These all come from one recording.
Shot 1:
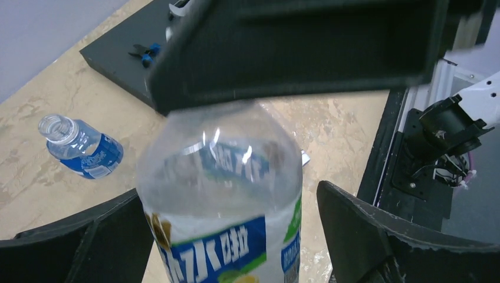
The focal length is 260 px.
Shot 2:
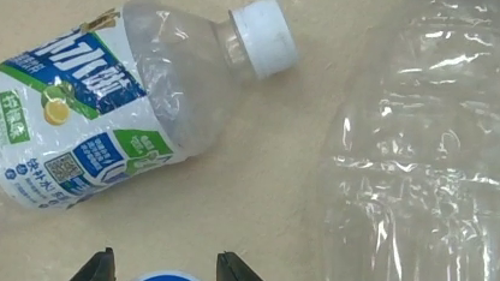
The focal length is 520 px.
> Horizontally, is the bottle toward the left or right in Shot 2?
left
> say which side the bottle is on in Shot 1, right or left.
left
